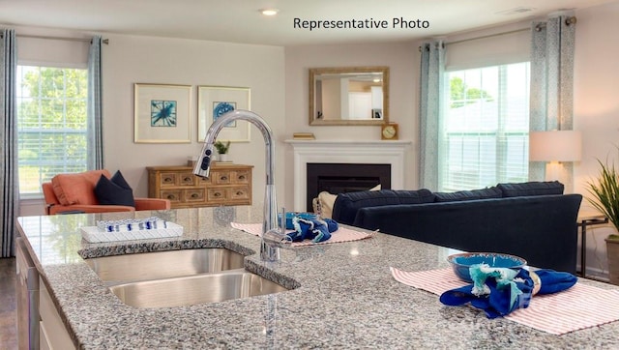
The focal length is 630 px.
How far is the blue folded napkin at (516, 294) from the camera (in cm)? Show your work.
Edge pixels: (439, 300), (577, 279)
Actual span ~ 29.0 cm
Span in the image = sqrt((577 - 439)**2 + (300 - 279)**2) = 140 px
Depth = focal length * actual span / span in the image = 630 * 29.0 / 140 = 130.5 cm
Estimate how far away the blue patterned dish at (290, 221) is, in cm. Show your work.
Edge pixels: (278, 221), (317, 218)
Actual span ~ 14.2 cm
Span in the image = sqrt((317 - 278)**2 + (221 - 218)**2) = 39 px
Depth = focal length * actual span / span in the image = 630 * 14.2 / 39 = 229.4 cm
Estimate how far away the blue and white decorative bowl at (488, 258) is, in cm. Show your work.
Edge pixels: (450, 264), (527, 264)
Actual span ~ 18.9 cm
Span in the image = 527 - 450 = 77 px
Depth = focal length * actual span / span in the image = 630 * 18.9 / 77 = 154.6 cm
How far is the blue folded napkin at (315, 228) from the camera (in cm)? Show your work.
Edge pixels: (286, 228), (338, 228)
Actual span ~ 17.6 cm
Span in the image = 338 - 286 = 52 px
Depth = focal length * actual span / span in the image = 630 * 17.6 / 52 = 213.2 cm
